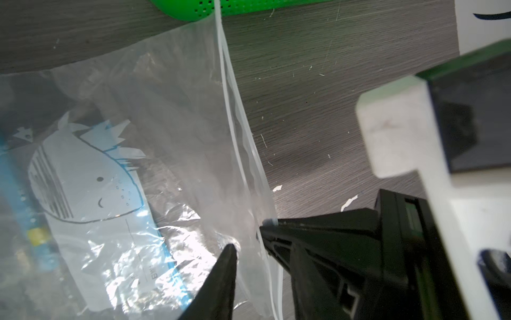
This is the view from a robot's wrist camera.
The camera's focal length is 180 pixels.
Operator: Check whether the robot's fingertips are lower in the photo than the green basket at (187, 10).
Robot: Yes.
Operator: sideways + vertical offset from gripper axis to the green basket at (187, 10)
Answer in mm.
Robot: Move 67 millimetres left and 124 millimetres up.
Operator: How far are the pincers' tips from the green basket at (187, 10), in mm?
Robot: I'd put it at 199 millimetres.
